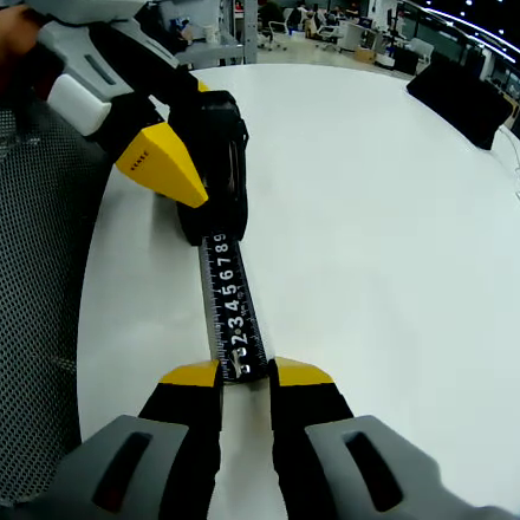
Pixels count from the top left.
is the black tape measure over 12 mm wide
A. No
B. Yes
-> B.
